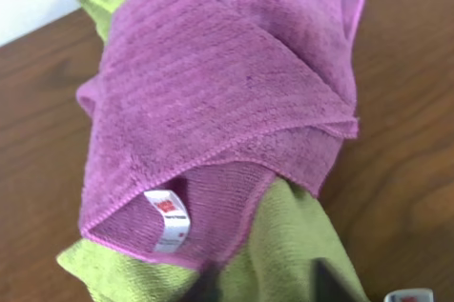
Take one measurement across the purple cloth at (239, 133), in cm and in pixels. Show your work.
Real size ≈ 15.0 cm
Edge pixels: (92, 133), (356, 133)
Apparent size = 356 − 92 = 264 px
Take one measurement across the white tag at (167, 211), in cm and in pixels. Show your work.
Real size ≈ 3.2 cm
Edge pixels: (164, 190), (175, 250)
Apparent size = √((175 − 164)² + (250 − 190)²) = 61 px
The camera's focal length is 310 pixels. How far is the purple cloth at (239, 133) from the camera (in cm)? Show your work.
Distance from the camera = focal length × real size / apparent size = 310 × 15.0 / 264 = 17.6 cm
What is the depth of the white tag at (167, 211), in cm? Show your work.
Distance from the camera = focal length × real size / apparent size = 310 × 3.2 / 61 = 16.3 cm
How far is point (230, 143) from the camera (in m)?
0.15
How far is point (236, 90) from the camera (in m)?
0.16
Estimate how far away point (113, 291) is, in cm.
16.7
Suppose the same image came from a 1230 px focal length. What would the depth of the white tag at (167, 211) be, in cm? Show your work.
Distance from the camera = focal length × real size / apparent size = 1230 × 3.2 / 61 = 64.5 cm
